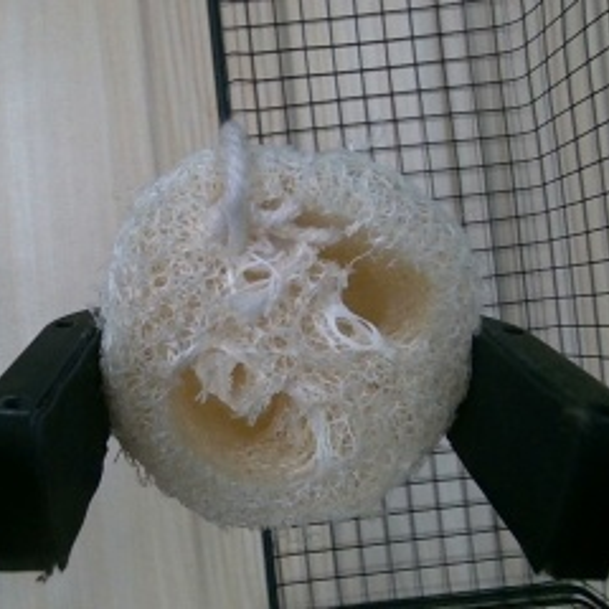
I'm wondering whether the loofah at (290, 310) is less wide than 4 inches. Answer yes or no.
yes

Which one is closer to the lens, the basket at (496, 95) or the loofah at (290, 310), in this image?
loofah

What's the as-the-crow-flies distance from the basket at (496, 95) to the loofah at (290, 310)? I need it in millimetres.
237

